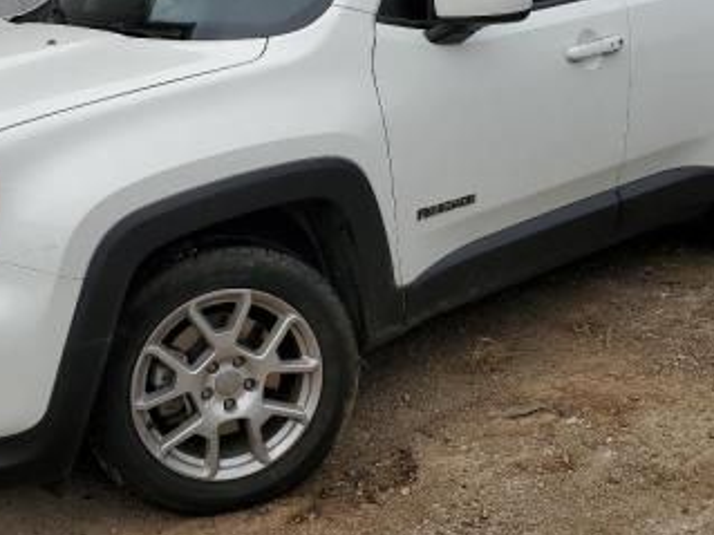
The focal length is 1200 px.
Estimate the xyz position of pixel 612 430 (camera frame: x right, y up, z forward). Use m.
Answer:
(0.78, -0.50, 3.72)

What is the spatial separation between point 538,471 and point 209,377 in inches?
40.0

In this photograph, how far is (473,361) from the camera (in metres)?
4.29

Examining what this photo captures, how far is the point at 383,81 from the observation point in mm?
3450

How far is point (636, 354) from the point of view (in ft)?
14.0

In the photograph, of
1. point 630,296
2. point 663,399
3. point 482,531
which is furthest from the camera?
point 630,296

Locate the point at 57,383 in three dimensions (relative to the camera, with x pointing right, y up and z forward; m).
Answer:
(-0.72, -0.28, 2.87)

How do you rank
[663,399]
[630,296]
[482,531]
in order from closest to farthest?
[482,531] < [663,399] < [630,296]

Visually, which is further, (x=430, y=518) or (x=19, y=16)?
(x=19, y=16)

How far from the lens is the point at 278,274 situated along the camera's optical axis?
320cm

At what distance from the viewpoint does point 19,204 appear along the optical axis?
9.14ft

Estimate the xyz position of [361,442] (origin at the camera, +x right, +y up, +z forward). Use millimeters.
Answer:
(13, -538, 3753)

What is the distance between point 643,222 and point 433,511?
165cm

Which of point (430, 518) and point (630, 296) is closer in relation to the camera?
point (430, 518)

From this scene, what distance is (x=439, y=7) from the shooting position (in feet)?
11.3

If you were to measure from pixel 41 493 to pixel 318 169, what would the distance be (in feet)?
4.14

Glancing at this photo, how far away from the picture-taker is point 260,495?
10.9ft

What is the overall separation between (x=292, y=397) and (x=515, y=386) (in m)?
0.99

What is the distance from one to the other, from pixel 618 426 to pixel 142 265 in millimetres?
1596

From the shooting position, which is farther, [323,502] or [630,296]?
[630,296]

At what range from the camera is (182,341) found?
3.16m

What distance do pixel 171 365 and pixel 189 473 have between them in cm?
31

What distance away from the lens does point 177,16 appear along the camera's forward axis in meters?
3.65
